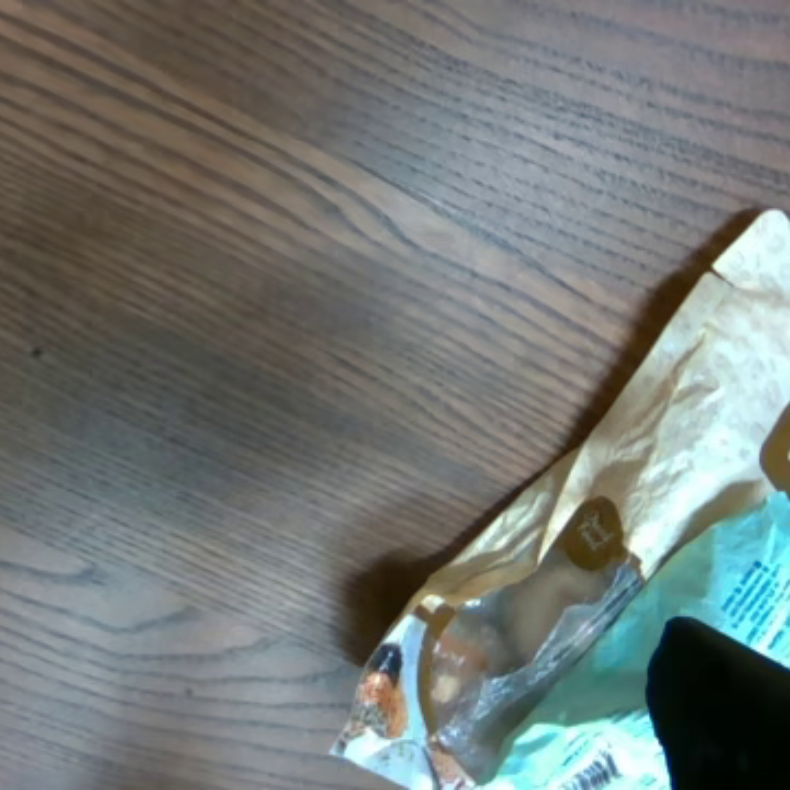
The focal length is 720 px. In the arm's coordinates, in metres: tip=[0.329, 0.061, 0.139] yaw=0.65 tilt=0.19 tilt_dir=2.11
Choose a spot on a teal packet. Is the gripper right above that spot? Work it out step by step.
Teal packet: pixel (753, 580)
Going straight down, the gripper lands at: (292, 383)
Offset right in the picture ~ 0.129 m
Offset up in the picture ~ -0.043 m
Picture right, in the arm's axes = (cos(yaw), sin(yaw)) = (cos(0.65), sin(0.65)) = (0.796, 0.605)
Picture up, in the arm's axes = (-sin(yaw), cos(yaw)) = (-0.605, 0.796)
Move = offset right * picture right + offset up * picture up = 0.129 * (0.796, 0.605) + (-0.043) * (-0.605, 0.796) = (0.129, 0.044) m
Goal = tip + move = (0.329, 0.061) + (0.129, 0.044) = (0.458, 0.105) m
Distance to move = sqrt(0.129**2 + 0.044**2) = 0.136 m
Lined up (within 0.02 m)? 0.136 >= 0.02, so no
